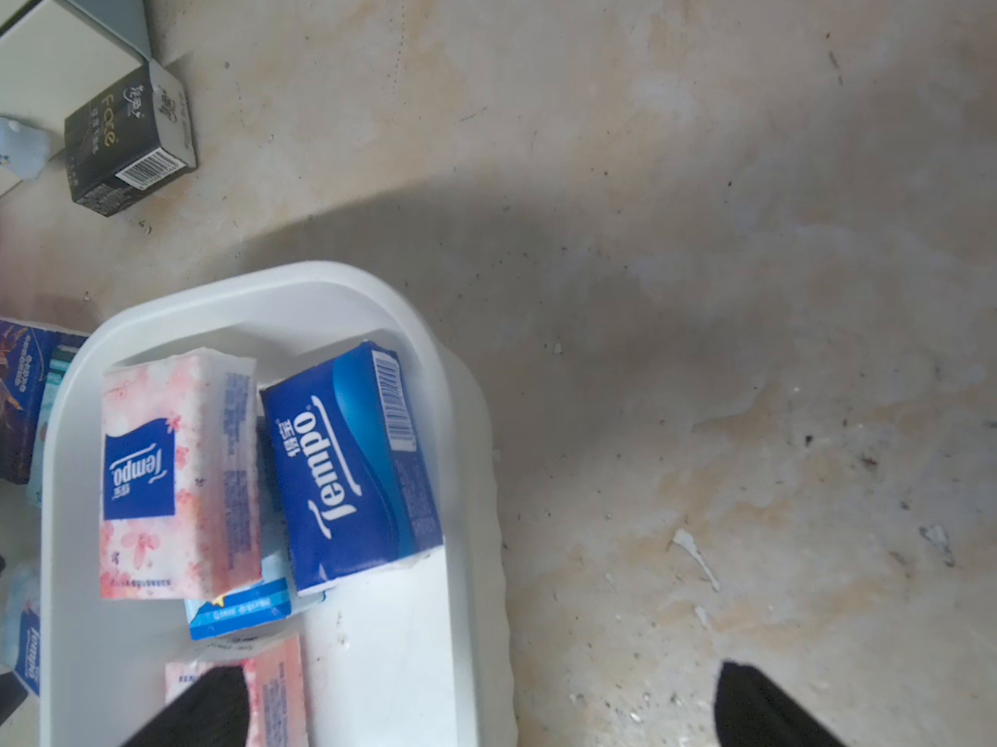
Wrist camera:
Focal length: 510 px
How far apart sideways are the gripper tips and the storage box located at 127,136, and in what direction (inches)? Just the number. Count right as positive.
-6.4

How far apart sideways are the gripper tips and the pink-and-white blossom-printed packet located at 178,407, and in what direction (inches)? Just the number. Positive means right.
-3.6

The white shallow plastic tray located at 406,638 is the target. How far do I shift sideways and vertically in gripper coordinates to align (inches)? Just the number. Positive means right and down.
(-0.9, 3.0)

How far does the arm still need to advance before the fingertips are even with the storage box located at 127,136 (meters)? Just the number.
0.209

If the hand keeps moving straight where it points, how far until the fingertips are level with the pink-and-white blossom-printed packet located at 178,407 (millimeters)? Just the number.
83

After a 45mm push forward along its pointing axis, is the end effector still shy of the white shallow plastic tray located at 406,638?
yes

